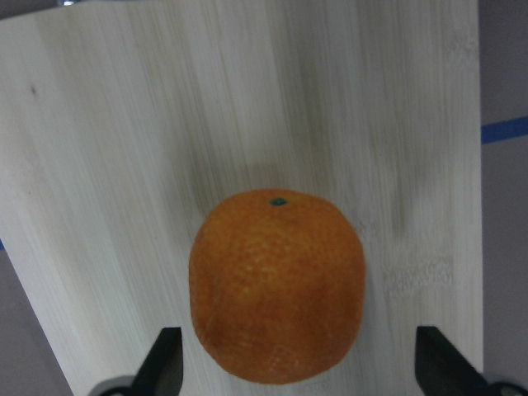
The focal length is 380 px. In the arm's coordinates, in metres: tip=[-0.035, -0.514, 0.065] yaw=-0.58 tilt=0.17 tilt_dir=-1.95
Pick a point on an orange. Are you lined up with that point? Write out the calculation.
Orange: pixel (277, 263)
Where the gripper would land: (295, 336)
Gap right in the picture ~ -0.009 m
Gap up in the picture ~ 0.043 m
Picture right, in the arm's axes = (cos(yaw), sin(yaw)) = (cos(-0.58), sin(-0.58)) = (0.836, -0.548)
Picture up, in the arm's axes = (-sin(yaw), cos(yaw)) = (0.548, 0.836)
Move = gap right * picture right + gap up * picture up = -0.009 * (0.836, -0.548) + 0.043 * (0.548, 0.836) = (0.016, 0.041) m
Target = tip + move = (-0.035, -0.514) + (0.016, 0.041) = (-0.019, -0.473) m
Distance to move = sqrt(0.016**2 + 0.041**2) = 0.044 m
Lined up (within 0.02 m)? 0.044 >= 0.02, so no
